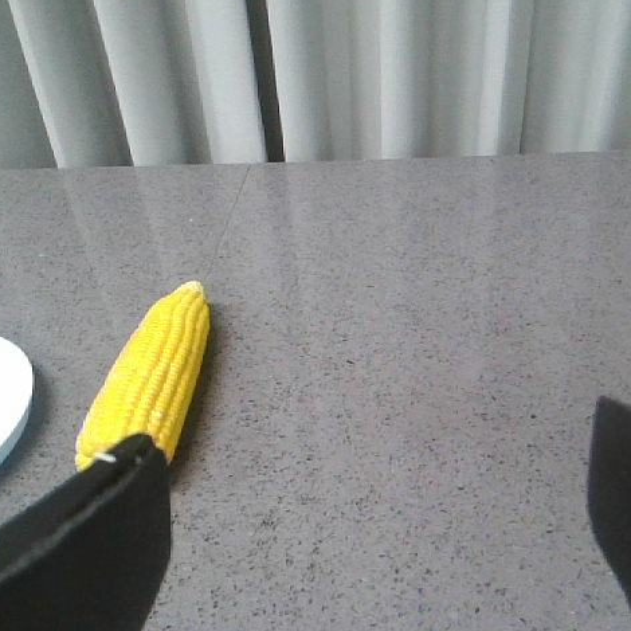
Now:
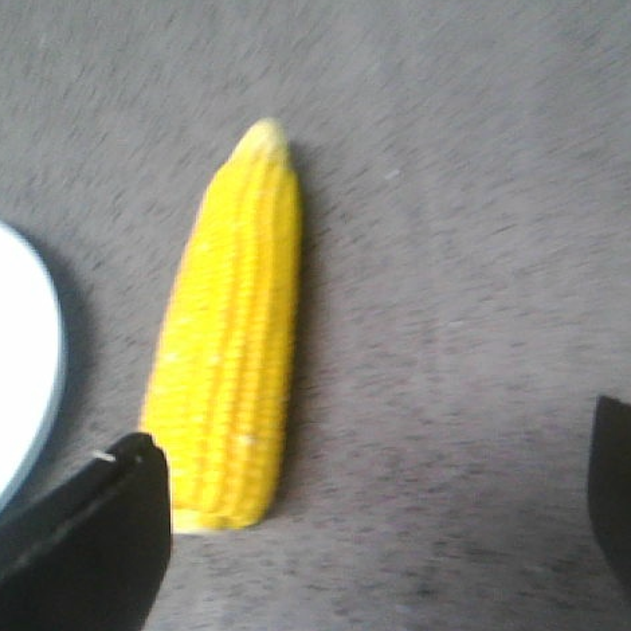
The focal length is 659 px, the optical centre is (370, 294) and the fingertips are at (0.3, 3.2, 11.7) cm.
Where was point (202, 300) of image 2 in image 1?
[141, 347]
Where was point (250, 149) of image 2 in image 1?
[182, 290]
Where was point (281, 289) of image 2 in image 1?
[193, 352]
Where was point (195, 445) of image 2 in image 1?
[126, 411]
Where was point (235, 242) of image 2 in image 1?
[167, 323]
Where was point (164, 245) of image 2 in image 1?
[111, 356]
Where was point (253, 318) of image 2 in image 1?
[172, 359]
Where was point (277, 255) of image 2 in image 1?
[192, 336]
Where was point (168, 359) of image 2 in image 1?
[114, 377]
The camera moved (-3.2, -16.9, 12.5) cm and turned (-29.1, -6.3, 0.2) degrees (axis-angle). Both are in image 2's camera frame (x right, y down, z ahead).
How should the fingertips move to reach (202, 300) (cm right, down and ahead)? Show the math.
In image 1: (141, 347)
Lens distortion: small
Without the rotation = (141, 347) rotated by (29.1, 6.3, -0.2) degrees = (203, -2)
Parallax in y = -2 - 300 = -302 px
Pixels from centre = -2 - 294 = -296 px
Depth = (focal length · move down - pixels from centre · move ahead) / parallax = (659 · (-16.9) - (-296) · 12.5) / (-302) = (-11137.1 - (-3700)) / (-302) = -7437.1 / (-302) = 24.6 cm
Right of the camera = (x - centre x) · depth / focal length = (202 - 370) · 24.6 / 659 = -6.3 cm
Down from the camera = (y - centre y) · depth / focal length = (300 - 294) · 24.6 / 659 = 0.2 cm
Offset = (right, down, depth) - fingertips = (-6.3, 0.2, 24.6) - (0.3, 3.2, 11.7) = (-6.6, -3.0, 12.9) cm
Between the fingers? no
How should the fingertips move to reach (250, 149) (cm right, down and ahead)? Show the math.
In image 1: (182, 290)
Lens distortion: small
Without the rotation = (182, 290) rotated by (29.1, 6.3, -0.2) degrees = (238, -72)
Parallax in y = -72 - 149 = -221 px
Pixels from centre = -72 - 294 = -366 px
Depth = (focal length · move down - pixels from centre · move ahead) / parallax = (659 · (-16.9) - (-366) · 12.5) / (-221) = (-11137.1 - (-4575)) / (-221) = -6562.1 / (-221) = 29.7 cm
Right of the camera = (x - centre x) · depth / focal length = (250 - 370) · 29.7 / 659 = -5.4 cm
Down from the camera = (y - centre y) · depth / focal length = (149 - 294) · 29.7 / 659 = -6.5 cm
Offset = (right, down, depth) - fingertips = (-5.4, -6.5, 29.7) - (0.3, 3.2, 11.7) = (-5.7, -9.7, 18.0) cm
Between the fingers? no
